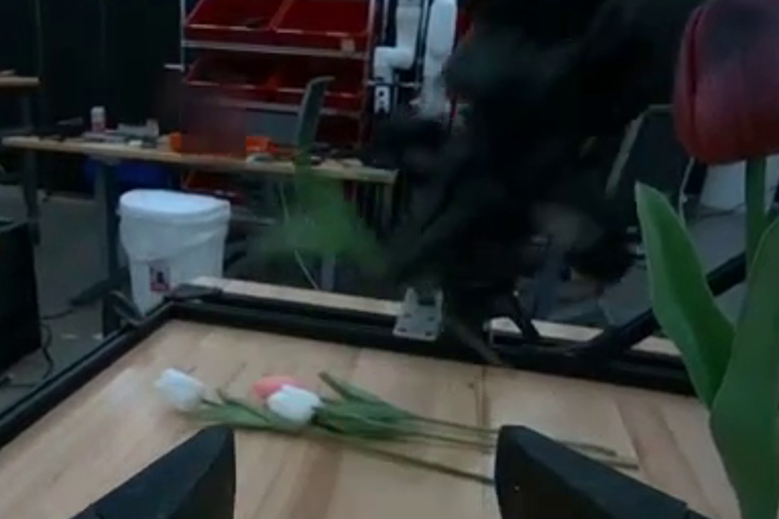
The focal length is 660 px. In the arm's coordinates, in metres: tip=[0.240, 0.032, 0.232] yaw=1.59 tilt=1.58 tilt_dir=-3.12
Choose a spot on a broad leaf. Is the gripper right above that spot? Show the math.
Broad leaf: pixel (747, 404)
Where the gripper would land: below the image
Error right in the image ≈ 0.109 m
Error up in the image ≈ 0.066 m
Image right, in the arm's axes = (cos(yaw), sin(yaw)) = (cos(1.59), sin(1.59)) = (-0.019, 1.000)
Image up, in the arm's axes = (-sin(yaw), cos(yaw)) = (-1.000, -0.019)
Move = error right × image right + error up × image up = 0.109 × (-0.019, 1.000) + 0.066 × (-1.000, -0.019) = (-0.068, 0.108) m
New position = tip + move = (0.240, 0.032) + (-0.068, 0.108) = (0.172, 0.140) m
Length of the move = √((-0.068)² + 0.108²) = 0.128 m
Lined up (within 0.02 m)? 0.128 ≥ 0.02, so no
